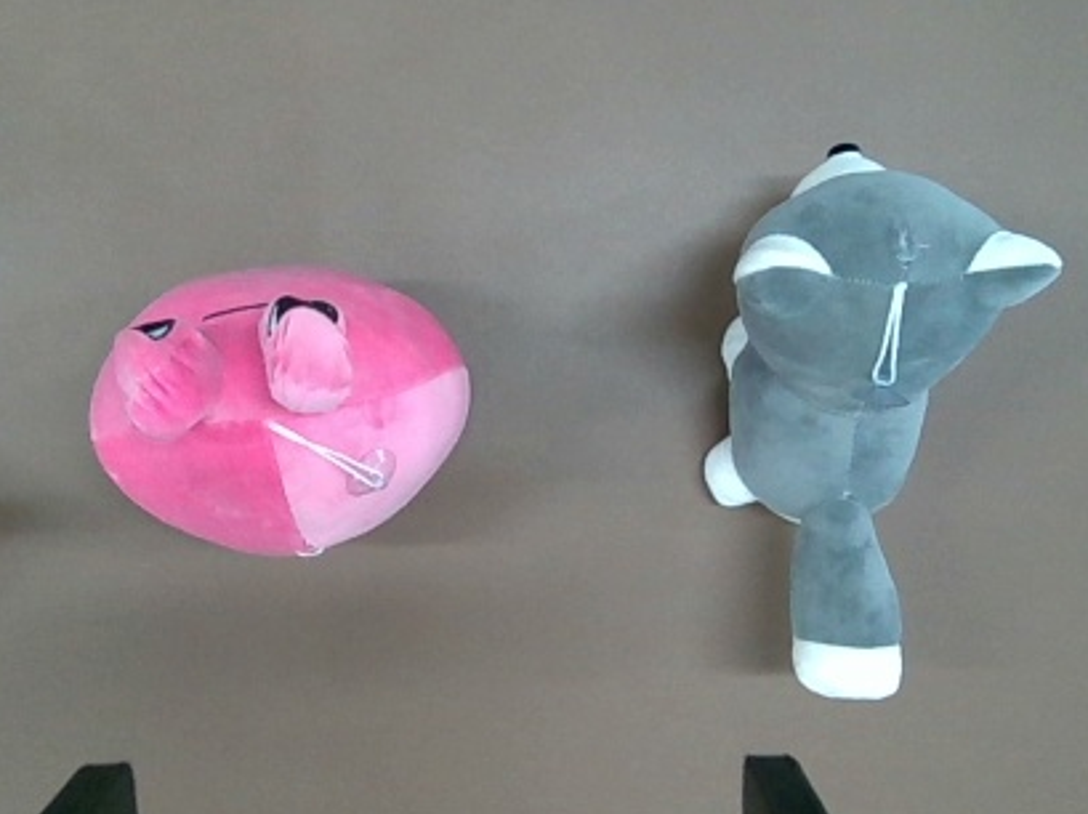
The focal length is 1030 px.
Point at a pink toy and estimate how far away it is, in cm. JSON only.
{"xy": [275, 405], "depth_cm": 45.1}
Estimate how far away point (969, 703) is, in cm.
61.6
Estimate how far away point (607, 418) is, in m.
0.609
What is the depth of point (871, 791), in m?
0.621
